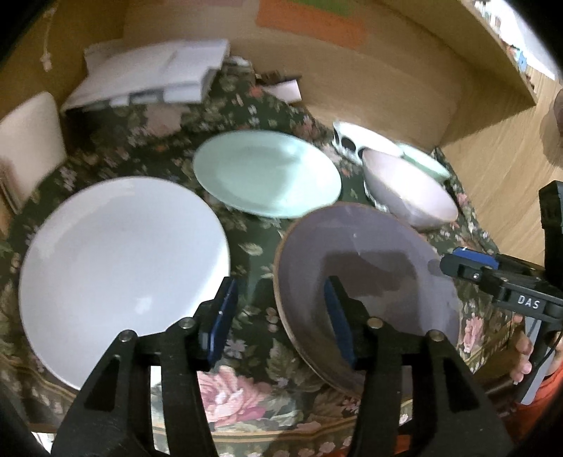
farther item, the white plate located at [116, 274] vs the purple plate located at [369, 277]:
The purple plate
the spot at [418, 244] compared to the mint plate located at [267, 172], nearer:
The spot at [418, 244]
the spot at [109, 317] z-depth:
11 cm
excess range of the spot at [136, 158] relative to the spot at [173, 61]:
6 cm
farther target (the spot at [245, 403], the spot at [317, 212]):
The spot at [317, 212]
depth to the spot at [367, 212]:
21 cm
